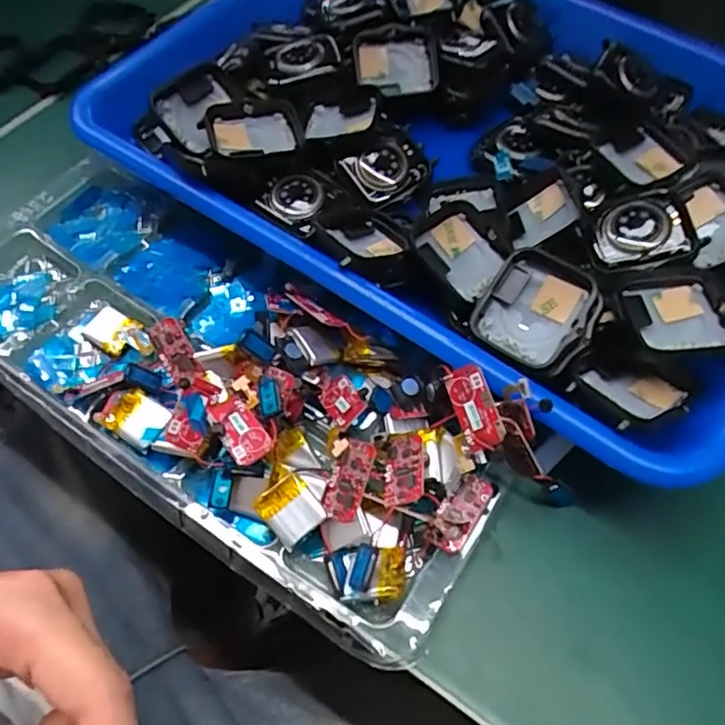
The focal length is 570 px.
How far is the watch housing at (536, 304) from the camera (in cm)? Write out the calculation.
Edges: (489, 284), (590, 339)
Real size ≈ 4.2 cm
Apparent size = sqrt((590 - 489)^2 + (339 - 284)^2) = 115 px
Depth = focal length * real size / apparent size = 570 * 4.2 / 115 = 20.8 cm
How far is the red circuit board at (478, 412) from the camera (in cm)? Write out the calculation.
Edges: (458, 368), (494, 449)
Real size ≈ 3.0 cm
Apparent size = sqrt((494 - 458)^2 + (449 - 368)^2) = 89 px
Depth = focal length * real size / apparent size = 570 * 3.0 / 89 = 19.2 cm
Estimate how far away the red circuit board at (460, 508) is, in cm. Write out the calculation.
Edges: (482, 476), (437, 548)
Real size ≈ 3.0 cm
Apparent size = sqrt((482 - 437)^2 + (548 - 476)^2) = 85 px
Depth = focal length * real size / apparent size = 570 * 3.0 / 85 = 20.1 cm
